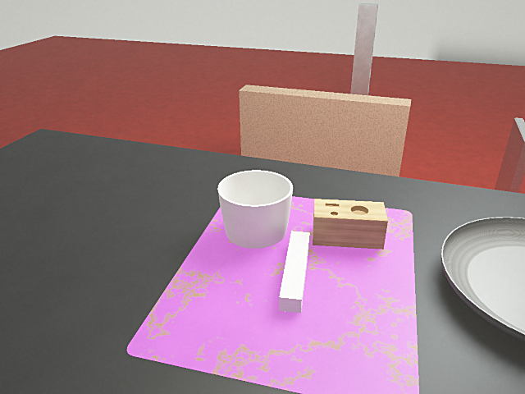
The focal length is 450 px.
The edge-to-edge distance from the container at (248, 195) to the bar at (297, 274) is 1.2 centimetres.
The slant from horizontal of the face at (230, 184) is 86°.
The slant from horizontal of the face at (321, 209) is 1°.
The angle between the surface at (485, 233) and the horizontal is 29°.
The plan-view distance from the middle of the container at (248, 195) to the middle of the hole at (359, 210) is 14.0 centimetres.
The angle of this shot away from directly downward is 60°.
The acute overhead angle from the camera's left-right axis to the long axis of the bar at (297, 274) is 81°.
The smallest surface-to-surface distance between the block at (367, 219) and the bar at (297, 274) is 0.4 centimetres.
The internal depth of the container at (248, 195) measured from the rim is 6.2 centimetres.
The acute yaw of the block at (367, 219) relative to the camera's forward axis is 84°.
